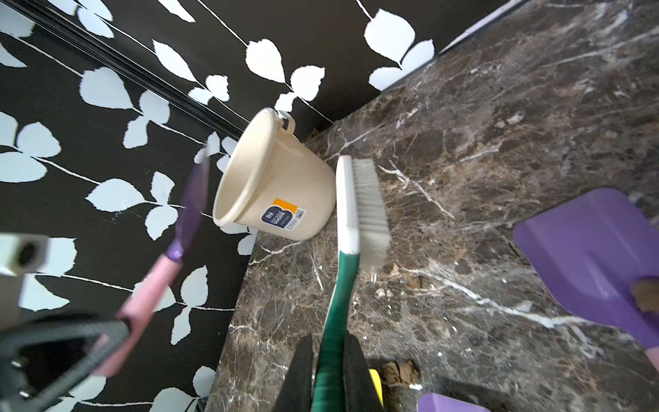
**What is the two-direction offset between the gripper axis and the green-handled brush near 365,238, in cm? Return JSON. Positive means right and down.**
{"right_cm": 2.0, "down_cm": -2.0}

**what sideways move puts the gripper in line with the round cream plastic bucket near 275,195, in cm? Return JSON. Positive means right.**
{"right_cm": -8.4}

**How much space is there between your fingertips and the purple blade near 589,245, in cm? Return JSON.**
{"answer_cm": 22.5}

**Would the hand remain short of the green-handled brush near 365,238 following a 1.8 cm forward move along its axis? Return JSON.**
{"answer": true}

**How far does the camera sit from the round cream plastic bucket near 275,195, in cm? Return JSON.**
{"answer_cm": 36.9}

